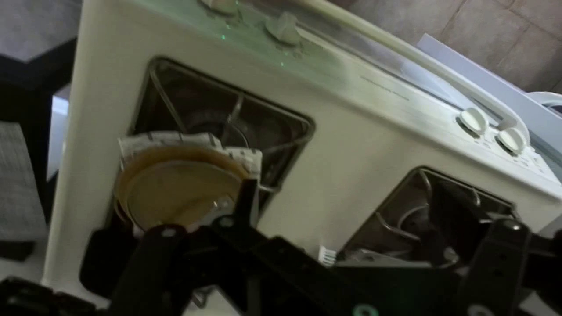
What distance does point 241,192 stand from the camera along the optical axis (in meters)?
0.139

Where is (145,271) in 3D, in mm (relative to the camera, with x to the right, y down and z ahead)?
(-38, 31, 89)

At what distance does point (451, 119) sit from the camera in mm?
516

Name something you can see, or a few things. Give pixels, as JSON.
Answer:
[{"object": "glass lid", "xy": [180, 189]}]

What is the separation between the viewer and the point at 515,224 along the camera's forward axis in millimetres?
114

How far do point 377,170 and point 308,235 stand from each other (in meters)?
0.162

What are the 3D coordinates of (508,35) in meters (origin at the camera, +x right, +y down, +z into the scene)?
(0.844, -0.465, 1.212)

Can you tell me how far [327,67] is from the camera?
43.7cm

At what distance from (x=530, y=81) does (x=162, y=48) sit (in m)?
1.506

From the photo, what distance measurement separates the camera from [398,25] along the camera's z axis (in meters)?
1.178

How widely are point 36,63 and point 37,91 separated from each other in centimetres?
9.8

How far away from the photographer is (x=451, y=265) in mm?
494

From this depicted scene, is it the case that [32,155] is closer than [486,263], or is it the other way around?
[486,263]

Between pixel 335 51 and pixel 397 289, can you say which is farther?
pixel 335 51

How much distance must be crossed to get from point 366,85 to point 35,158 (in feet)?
2.099

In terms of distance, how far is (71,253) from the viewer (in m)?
0.534

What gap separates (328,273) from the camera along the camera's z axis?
83mm

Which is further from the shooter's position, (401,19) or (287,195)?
(401,19)
